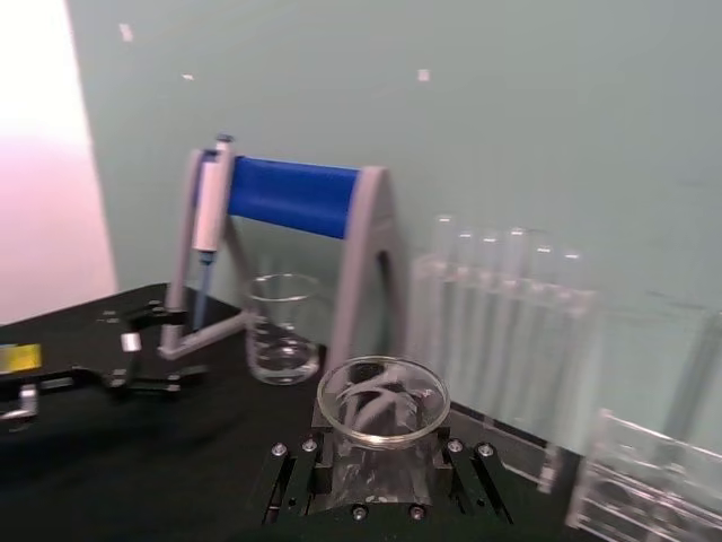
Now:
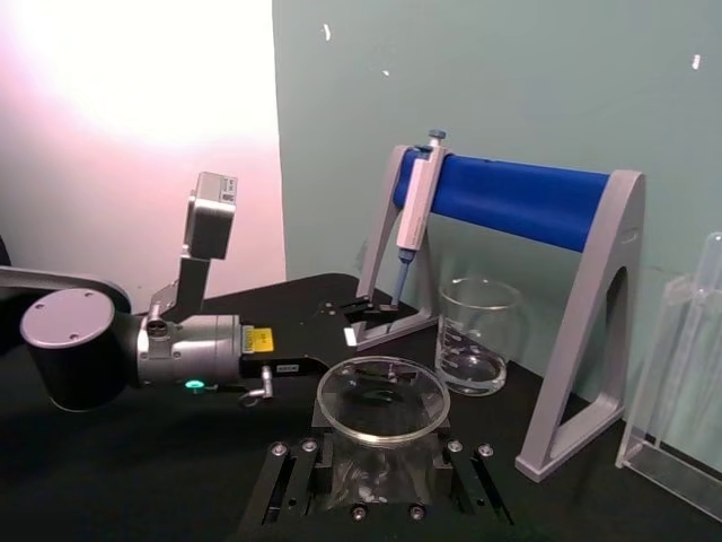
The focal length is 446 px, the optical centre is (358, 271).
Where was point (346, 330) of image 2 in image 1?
[126, 335]
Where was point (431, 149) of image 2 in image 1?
[219, 152]
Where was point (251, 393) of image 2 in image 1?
[7, 415]
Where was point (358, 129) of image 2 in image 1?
[168, 134]
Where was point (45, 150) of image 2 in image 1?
out of view
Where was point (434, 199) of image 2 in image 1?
[230, 201]
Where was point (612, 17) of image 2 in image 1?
[362, 33]
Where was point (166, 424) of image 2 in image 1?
out of view
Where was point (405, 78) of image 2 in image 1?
[205, 83]
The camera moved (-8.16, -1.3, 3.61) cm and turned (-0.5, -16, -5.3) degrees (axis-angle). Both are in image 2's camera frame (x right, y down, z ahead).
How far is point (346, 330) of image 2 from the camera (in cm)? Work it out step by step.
In image 1: (126, 335)
Lens distortion: small
With the camera's turn undone = (126, 335) rotated by (0.5, 16, 5.3) degrees = (263, 311)
Disparity in x = 263 - 346 = -83 px
Pixels from centre = 263 - 358 = -95 px
Depth = (focal length × move right - pixels from centre × move ahead) / disparity = (446 × (-8.16) - (-95) × 3.61) / (-83) = (-3639.36 - (-342.95)) / (-83) = -3296.41 / (-83) = 39.7 cm
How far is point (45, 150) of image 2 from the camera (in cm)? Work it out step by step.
In image 1: out of view, so can't triangulate
Depth by eye ≈ 82.5 cm
